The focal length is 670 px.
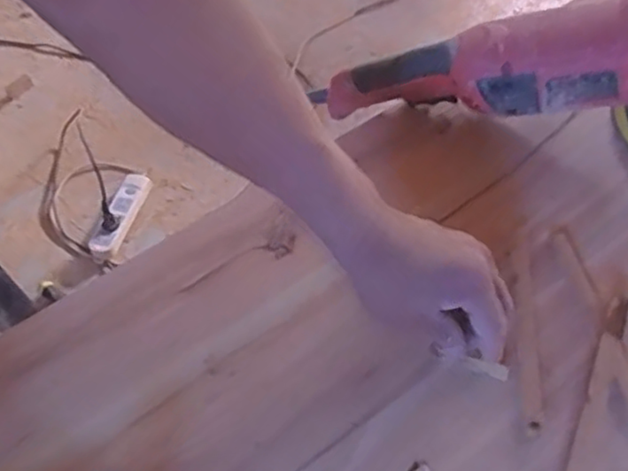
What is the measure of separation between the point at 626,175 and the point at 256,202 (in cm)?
32.7

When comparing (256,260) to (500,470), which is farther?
(256,260)

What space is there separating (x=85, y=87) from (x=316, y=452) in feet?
4.26

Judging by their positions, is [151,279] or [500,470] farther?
[151,279]

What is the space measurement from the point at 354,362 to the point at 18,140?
1263 mm

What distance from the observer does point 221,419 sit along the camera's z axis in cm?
49.2

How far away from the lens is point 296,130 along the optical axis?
39.3 cm

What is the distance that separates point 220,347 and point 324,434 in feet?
0.35

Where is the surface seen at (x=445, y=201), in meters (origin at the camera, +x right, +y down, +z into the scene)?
(0.115, -0.030, 0.593)

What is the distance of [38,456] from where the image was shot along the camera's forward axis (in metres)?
0.48

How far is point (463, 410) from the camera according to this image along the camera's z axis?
477 mm

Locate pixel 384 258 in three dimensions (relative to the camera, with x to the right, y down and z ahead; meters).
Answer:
(0.045, 0.014, 0.425)

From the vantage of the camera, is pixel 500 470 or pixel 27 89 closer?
pixel 500 470

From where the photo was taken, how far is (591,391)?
1.559 feet

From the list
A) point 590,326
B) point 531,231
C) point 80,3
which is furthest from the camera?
point 531,231

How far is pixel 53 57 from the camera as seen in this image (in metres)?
1.61

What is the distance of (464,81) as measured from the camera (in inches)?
22.90

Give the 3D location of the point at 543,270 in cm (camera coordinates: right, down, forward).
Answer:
(18.3, 2.8, 53.7)

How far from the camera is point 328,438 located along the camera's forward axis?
1.570ft

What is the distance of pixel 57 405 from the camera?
1.663 feet

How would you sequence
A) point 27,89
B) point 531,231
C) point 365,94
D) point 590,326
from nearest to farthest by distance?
1. point 590,326
2. point 531,231
3. point 365,94
4. point 27,89

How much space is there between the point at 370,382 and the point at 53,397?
24.0 cm

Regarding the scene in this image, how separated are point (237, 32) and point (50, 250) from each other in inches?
43.20
